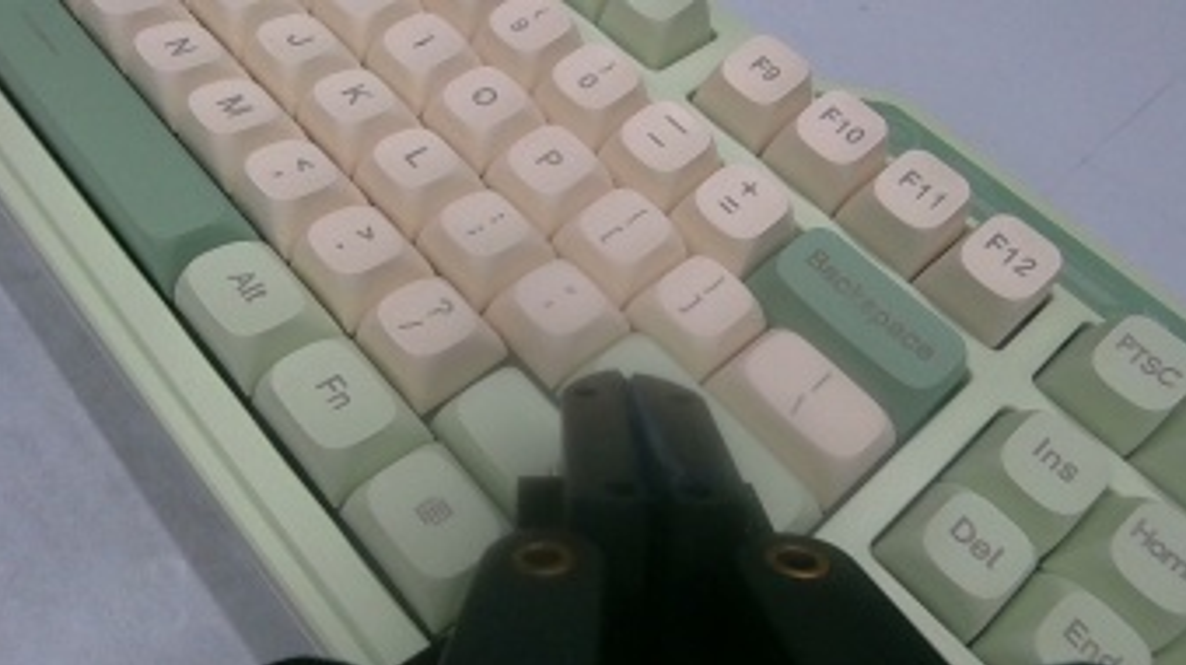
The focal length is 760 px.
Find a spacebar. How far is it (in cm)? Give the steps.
Pixel: (159, 201)
Edges: (55, 152), (131, 90)
Size in the image = sqrt((131 - 55)^2 + (152 - 90)^2) = 98 px
Physical size: about 1.7 cm
Depth = focal length * physical size / size in the image = 760 * 1.7 / 98 = 13.2 cm
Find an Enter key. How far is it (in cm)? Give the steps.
Pixel: (834, 299)
Edges: (783, 252), (943, 399)
Size in the image = sqrt((943 - 783)^2 + (399 - 252)^2) = 217 px
Physical size: about 3.5 cm
Depth = focal length * physical size / size in the image = 760 * 3.5 / 217 = 12.3 cm
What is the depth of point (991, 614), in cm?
10.8
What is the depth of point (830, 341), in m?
0.12
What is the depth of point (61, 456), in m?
0.13
